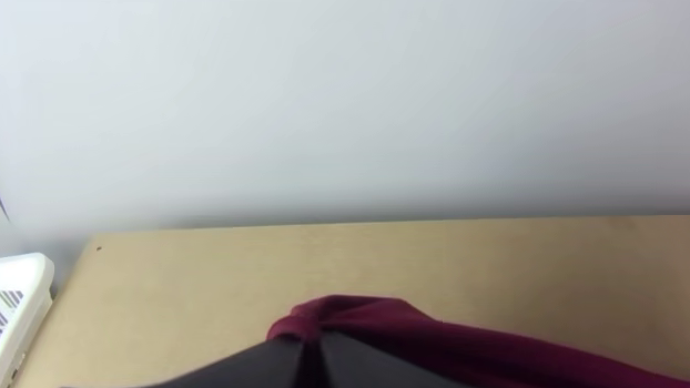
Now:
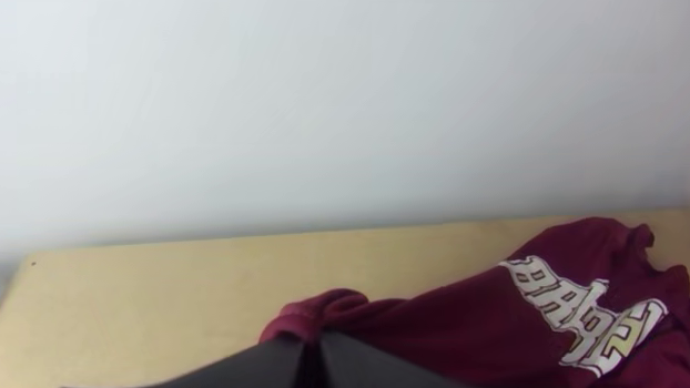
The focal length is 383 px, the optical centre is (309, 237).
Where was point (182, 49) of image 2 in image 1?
[277, 0]
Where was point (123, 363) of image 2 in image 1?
hidden
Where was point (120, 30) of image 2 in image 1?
out of view
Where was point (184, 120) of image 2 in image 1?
[280, 83]
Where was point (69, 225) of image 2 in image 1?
[139, 201]
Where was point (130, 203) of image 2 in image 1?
[212, 177]
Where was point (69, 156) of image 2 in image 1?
[139, 125]
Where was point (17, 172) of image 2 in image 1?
[78, 143]
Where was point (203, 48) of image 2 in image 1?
out of view
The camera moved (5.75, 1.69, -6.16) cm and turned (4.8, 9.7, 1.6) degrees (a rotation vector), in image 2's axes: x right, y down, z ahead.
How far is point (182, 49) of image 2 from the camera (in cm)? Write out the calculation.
In image 1: (277, 0)
Lens distortion: too large to triangulate
Estimated depth ~ 40.8 cm
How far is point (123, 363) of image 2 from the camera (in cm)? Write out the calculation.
In image 1: hidden, so can't triangulate
Estimated depth ~ 28.9 cm
